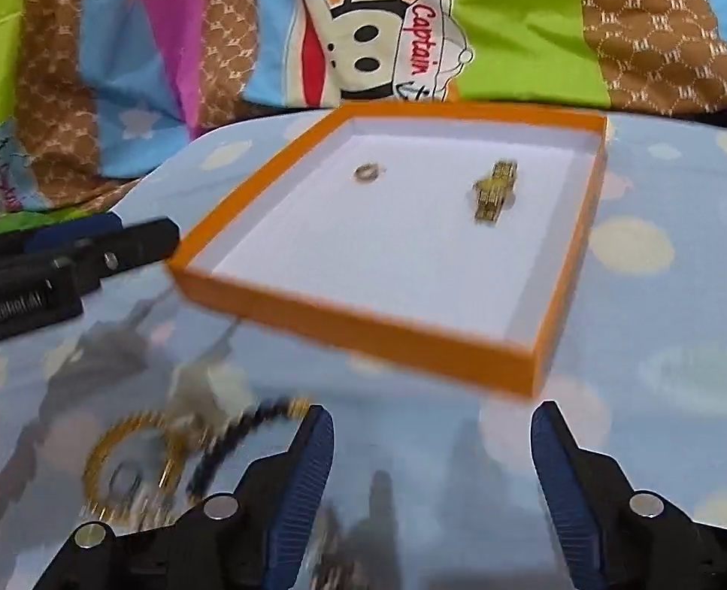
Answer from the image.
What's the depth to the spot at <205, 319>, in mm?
around 253 mm
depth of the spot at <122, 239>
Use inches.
around 6.6 in
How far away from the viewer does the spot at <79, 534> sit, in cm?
around 6.7 cm
